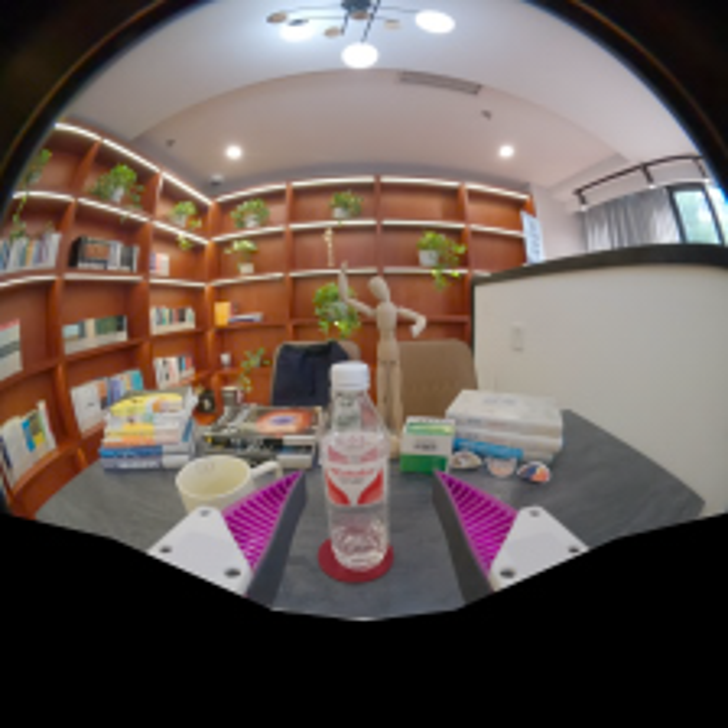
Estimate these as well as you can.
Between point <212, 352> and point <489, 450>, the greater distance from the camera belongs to point <212, 352>.
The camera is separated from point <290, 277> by 2.31 metres.
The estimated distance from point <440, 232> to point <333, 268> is 1.04 metres.
